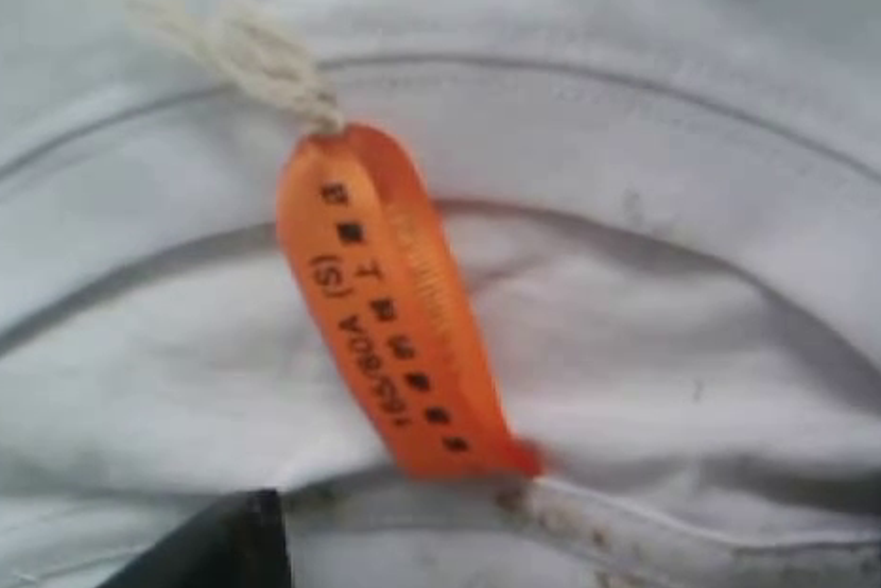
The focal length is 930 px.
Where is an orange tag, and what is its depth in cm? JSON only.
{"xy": [358, 222], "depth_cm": 9.7}
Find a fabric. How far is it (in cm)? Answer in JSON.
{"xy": [802, 174], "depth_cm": 10.0}
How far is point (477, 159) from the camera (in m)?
0.102
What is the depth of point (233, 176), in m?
0.105
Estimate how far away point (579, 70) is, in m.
0.098
